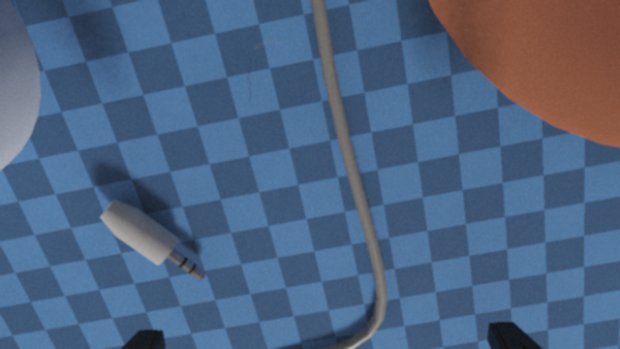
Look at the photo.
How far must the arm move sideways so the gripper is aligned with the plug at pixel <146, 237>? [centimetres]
5.2 cm left
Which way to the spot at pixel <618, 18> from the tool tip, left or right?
Right
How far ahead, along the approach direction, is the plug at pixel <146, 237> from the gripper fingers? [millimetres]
Around 30 mm
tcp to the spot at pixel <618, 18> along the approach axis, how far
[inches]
Around 1.2 in
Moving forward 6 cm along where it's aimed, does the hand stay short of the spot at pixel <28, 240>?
No
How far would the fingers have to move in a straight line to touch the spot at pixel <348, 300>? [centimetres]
Around 4.7 cm
